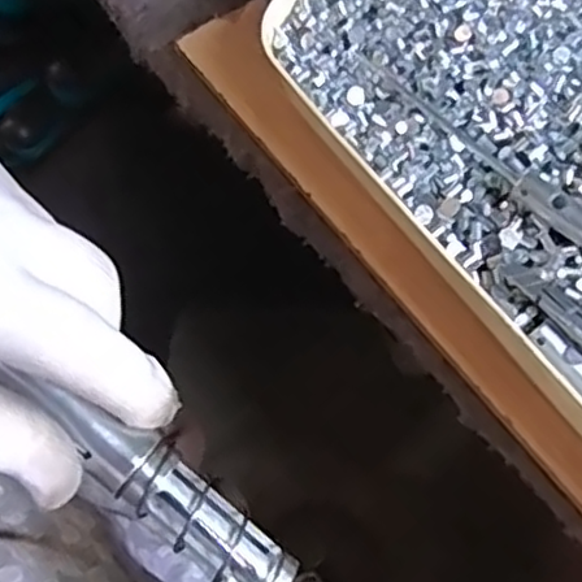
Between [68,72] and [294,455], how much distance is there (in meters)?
0.48

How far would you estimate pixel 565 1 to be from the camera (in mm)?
334

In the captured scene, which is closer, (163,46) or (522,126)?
(522,126)

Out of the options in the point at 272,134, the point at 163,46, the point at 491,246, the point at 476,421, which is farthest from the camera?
the point at 163,46

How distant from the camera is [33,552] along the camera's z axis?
0.39 m

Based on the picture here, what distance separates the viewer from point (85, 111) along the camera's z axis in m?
0.60

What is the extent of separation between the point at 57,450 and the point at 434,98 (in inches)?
7.36

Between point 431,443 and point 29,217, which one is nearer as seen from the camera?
point 29,217

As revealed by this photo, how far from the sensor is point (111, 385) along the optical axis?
0.749 feet

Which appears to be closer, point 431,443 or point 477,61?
point 477,61

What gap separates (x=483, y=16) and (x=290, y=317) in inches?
18.25

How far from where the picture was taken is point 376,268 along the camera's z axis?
0.33 meters

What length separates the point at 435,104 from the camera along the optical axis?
1.003 feet

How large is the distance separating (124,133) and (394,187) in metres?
0.37

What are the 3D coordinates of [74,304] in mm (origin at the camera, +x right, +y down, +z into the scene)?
(-60, 3, 224)

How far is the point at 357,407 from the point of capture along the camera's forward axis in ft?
2.94

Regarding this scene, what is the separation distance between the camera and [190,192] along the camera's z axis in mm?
643

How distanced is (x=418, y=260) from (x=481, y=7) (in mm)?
110

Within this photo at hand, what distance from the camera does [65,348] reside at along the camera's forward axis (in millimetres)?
219

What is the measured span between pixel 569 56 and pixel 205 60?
6.49 inches

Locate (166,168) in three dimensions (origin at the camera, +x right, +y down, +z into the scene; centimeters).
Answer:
(-9.9, -9.9, 63.6)

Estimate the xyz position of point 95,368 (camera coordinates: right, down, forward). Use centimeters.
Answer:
(-5.4, 2.1, 22.5)

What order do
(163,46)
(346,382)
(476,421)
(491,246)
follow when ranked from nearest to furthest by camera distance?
1. (491,246)
2. (476,421)
3. (163,46)
4. (346,382)
